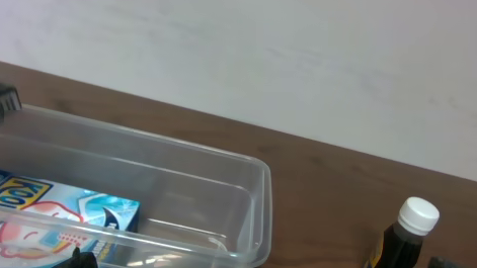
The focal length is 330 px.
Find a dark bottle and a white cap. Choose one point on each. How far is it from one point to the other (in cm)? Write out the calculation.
Dark bottle: pixel (390, 263), depth ≈ 29.6 cm
White cap: pixel (419, 212), depth ≈ 27.8 cm
Difference in the image plane ≈ 5.2 cm
Depth difference = 29.6 − 27.8 = 1.8 cm
Distance = √(difference in the image plane² + depth difference²) = √(5.2² + 1.8²) = 5.5 cm
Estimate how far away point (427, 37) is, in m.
0.529
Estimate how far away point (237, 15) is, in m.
0.524
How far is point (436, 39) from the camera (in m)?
0.529
